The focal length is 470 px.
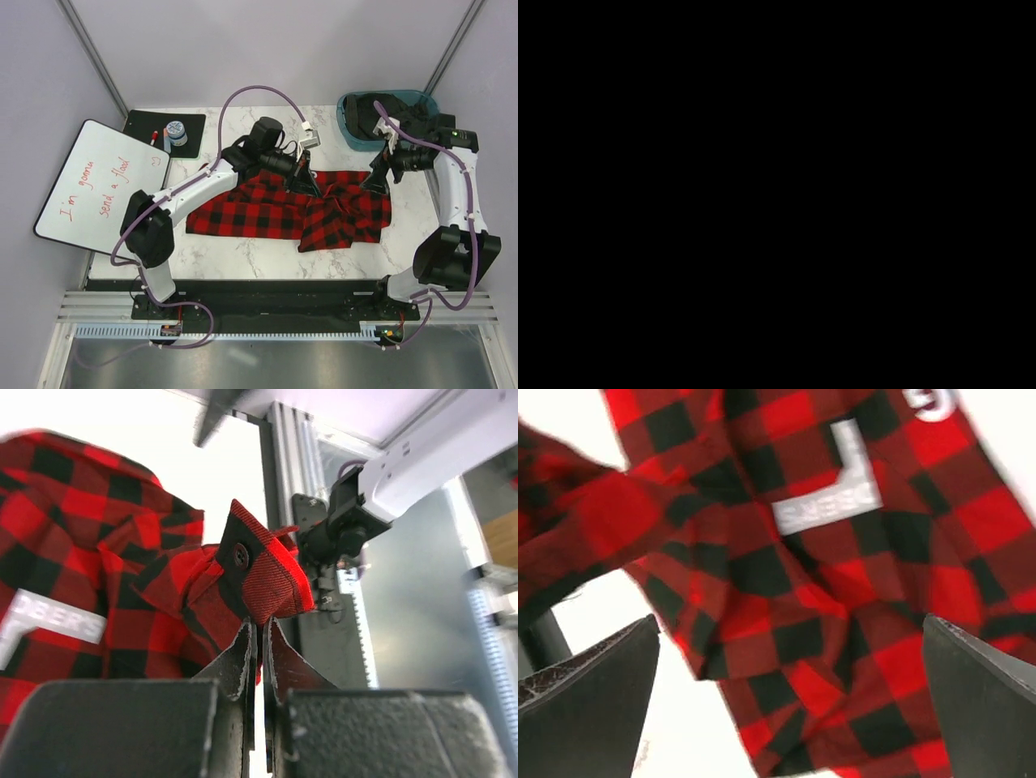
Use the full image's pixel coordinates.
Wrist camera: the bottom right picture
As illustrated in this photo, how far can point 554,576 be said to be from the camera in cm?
17.3

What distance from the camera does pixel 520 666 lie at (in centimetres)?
41.5

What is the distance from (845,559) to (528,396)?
33.3 centimetres

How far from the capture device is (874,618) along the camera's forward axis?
1.124 ft

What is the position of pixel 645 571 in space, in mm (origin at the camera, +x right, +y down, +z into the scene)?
(-103, -10, 372)

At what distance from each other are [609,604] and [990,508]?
314 millimetres

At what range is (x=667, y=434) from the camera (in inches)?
15.09

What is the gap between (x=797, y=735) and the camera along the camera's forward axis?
348mm

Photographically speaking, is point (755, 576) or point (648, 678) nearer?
point (648, 678)

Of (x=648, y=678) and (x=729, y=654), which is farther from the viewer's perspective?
(x=729, y=654)

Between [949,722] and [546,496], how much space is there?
0.528 ft

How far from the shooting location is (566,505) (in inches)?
7.06

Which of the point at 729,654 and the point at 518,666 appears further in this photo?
the point at 518,666

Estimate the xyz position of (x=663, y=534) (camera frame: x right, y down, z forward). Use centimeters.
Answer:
(-4.9, -2.1, 20.3)

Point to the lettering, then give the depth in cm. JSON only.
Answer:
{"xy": [938, 399], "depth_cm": 34.3}

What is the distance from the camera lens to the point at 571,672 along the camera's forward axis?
10.5 cm

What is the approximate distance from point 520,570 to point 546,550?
0.01m

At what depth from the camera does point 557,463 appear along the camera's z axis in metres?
0.18
